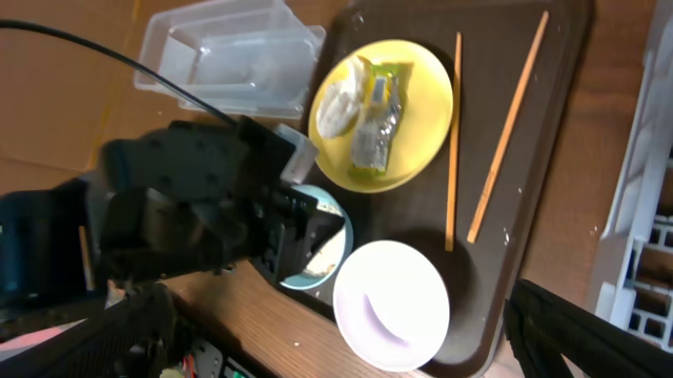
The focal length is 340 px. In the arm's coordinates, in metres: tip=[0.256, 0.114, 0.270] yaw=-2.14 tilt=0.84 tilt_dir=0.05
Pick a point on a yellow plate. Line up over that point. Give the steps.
Yellow plate: pixel (428, 105)
Spot straight below the gripper: (492, 278)
Gap right in the image ≈ -0.049 m
Gap up in the image ≈ 0.185 m
Image right, in the arm's axes = (cos(yaw), sin(yaw)) = (cos(-2.14), sin(-2.14)) = (-0.539, -0.842)
Image up, in the arm's axes = (-sin(yaw), cos(yaw)) = (0.842, -0.539)
Move = gap right × image right + gap up × image up = -0.049 × (-0.539, -0.842) + 0.185 × (0.842, -0.539) = (0.182, -0.058) m
Target = tip + move = (0.256, 0.114) + (0.182, -0.058) = (0.438, 0.056) m
Distance to move = √(0.182² + (-0.058)²) = 0.191 m
Lined up before moving (within 0.02 m)? 0.191 ≥ 0.02, so no
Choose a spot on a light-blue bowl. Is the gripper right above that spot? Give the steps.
Light-blue bowl: pixel (311, 281)
Spot straight below the gripper: (492, 278)
Gap right in the image ≈ -0.197 m
Gap up in the image ≈ -0.008 m
Image right, in the arm's axes = (cos(yaw), sin(yaw)) = (cos(-2.14), sin(-2.14)) = (-0.539, -0.842)
Image up, in the arm's axes = (-sin(yaw), cos(yaw)) = (0.842, -0.539)
Move = gap right × image right + gap up × image up = -0.197 × (-0.539, -0.842) + (-0.008) × (0.842, -0.539) = (0.099, 0.170) m
Target = tip + move = (0.256, 0.114) + (0.099, 0.170) = (0.355, 0.284) m
Distance to move = √(0.099² + 0.170²) = 0.197 m
Lined up (within 0.02 m)? 0.197 ≥ 0.02, so no
